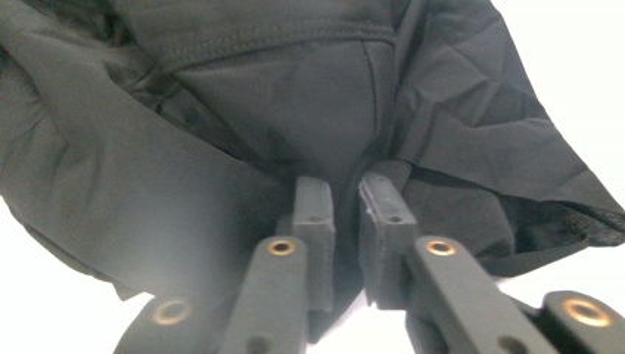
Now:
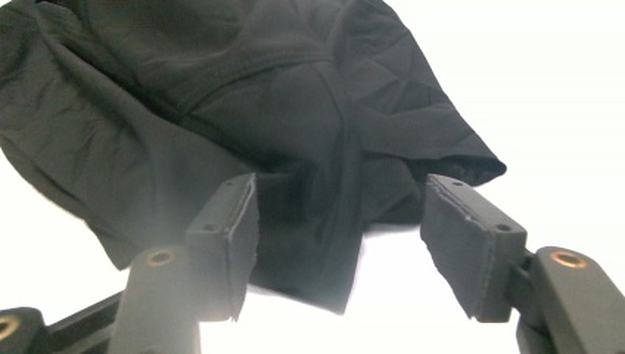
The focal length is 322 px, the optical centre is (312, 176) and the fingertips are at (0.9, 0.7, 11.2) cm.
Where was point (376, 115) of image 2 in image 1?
[457, 126]
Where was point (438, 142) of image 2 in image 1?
[537, 175]
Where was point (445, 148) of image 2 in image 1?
[548, 186]
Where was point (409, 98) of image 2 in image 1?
[499, 107]
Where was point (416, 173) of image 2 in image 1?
[511, 214]
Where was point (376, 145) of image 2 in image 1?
[452, 165]
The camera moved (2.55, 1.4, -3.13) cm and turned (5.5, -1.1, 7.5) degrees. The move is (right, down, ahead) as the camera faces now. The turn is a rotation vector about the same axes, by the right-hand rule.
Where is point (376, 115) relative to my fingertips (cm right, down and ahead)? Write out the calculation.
In image 1: (457, 126)
Lens distortion: small
Without the rotation = (457, 126) rotated by (-5.5, 1.1, -7.5) degrees = (457, 138)
Parallax in x = 457 - 376 = 81 px
Pixels from centre = 457 - 312 = 145 px
Depth = (focal length * move right - pixels from centre * move ahead) / parallax = (322 * 2.55 - 145 * (-3.13)) / 81 = (821.1 - (-453.85)) / 81 = 1274.95 / 81 = 15.7 cm
Right of the camera = (x - centre x) * depth / focal length = (376 - 312) * 15.7 / 322 = 3.1 cm
Down from the camera = (y - centre y) * depth / focal length = (115 - 176) * 15.7 / 322 = -3.0 cm
From the fingertips = (right, down, depth) - fingertips = (3.1, -3.0, 15.7) - (0.9, 0.7, 11.2) = (2.2, -3.7, 4.5) cm
Is that point where the fingertips would close? no
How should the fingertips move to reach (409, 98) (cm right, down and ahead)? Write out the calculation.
In image 1: (499, 107)
Lens distortion: small
Without the rotation = (499, 107) rotated by (-5.5, 1.1, -7.5) degrees = (495, 114)
Parallax in x = 495 - 409 = 86 px
Pixels from centre = 495 - 312 = 183 px
Depth = (focal length * move right - pixels from centre * move ahead) / parallax = (322 * 2.55 - 183 * (-3.13)) / 86 = (821.1 - (-572.79)) / 86 = 1393.89 / 86 = 16.2 cm
Right of the camera = (x - centre x) * depth / focal length = (409 - 312) * 16.2 / 322 = 4.9 cm
Down from the camera = (y - centre y) * depth / focal length = (98 - 176) * 16.2 / 322 = -3.9 cm
From the fingertips = (right, down, depth) - fingertips = (4.9, -3.9, 16.2) - (0.9, 0.7, 11.2) = (4.0, -4.6, 5.0) cm
Is that point where the fingertips would close? no
